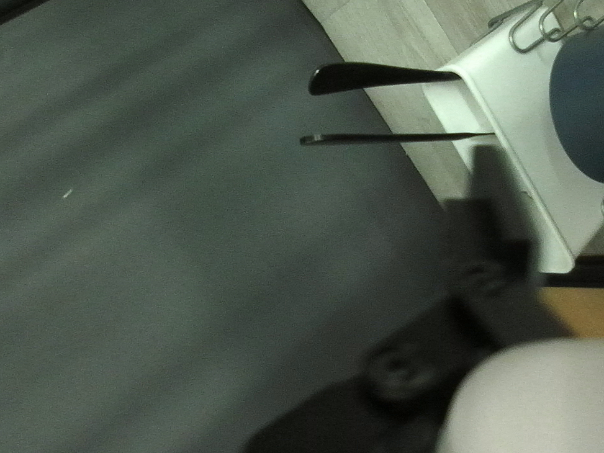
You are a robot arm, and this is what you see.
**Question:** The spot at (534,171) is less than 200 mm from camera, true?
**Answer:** No.

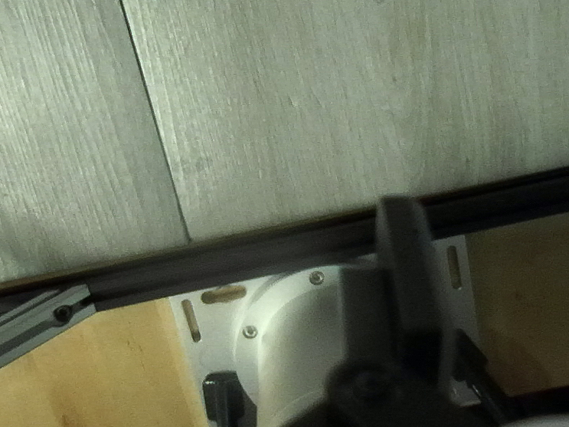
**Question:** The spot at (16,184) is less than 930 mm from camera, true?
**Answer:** Yes.

